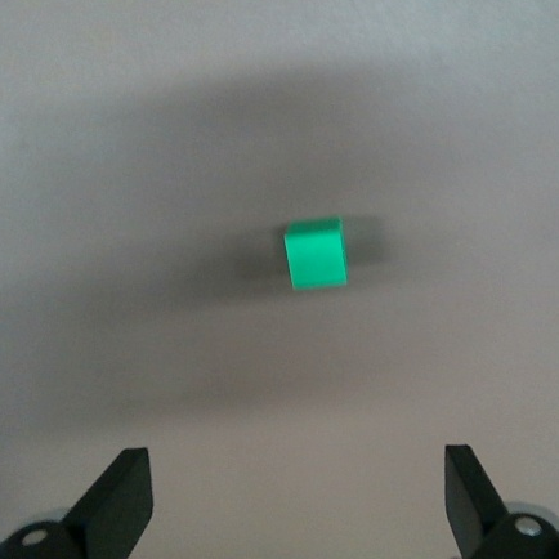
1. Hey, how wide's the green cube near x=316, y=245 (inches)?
About 1.4 inches, judging by the image.
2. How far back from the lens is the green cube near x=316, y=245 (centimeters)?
That's 32.1 centimeters.
